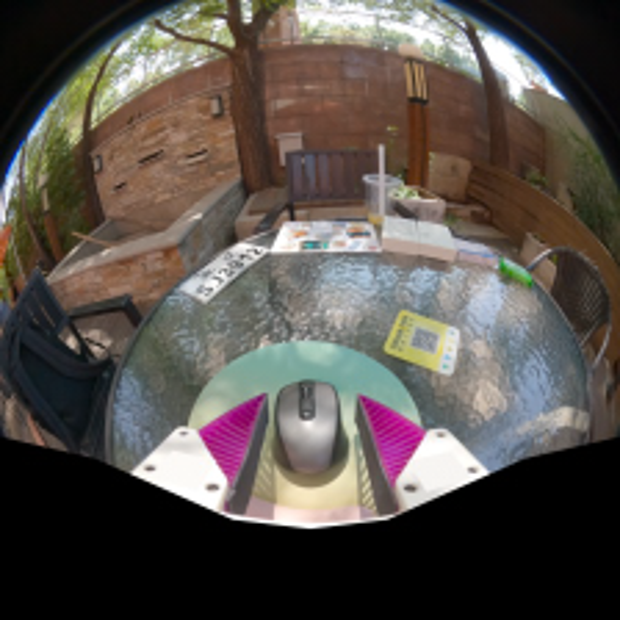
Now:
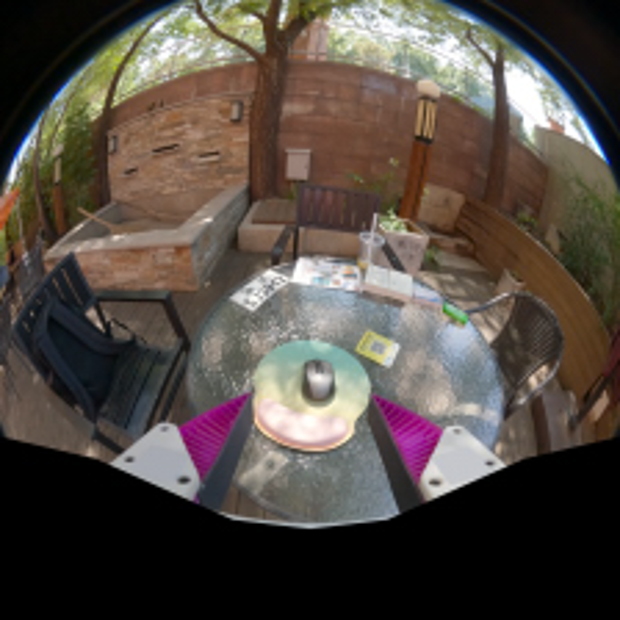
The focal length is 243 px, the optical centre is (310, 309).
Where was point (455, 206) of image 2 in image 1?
[463, 173]
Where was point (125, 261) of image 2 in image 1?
[117, 275]
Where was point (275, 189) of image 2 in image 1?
[271, 178]
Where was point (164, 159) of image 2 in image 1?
[151, 167]
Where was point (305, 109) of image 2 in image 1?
[289, 93]
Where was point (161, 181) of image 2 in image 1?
[152, 190]
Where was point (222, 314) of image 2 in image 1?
[165, 313]
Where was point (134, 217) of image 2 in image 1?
[130, 231]
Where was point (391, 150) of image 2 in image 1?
[387, 121]
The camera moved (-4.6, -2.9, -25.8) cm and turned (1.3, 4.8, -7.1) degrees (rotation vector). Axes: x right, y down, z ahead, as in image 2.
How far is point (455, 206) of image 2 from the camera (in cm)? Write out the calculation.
Match in image 1: (463, 173)
Lens distortion: too large to triangulate
Estimated depth ≈ 307.8 cm
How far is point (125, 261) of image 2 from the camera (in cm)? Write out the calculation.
Match in image 1: (117, 275)
Lens distortion: too large to triangulate
Estimated depth ≈ 159.1 cm
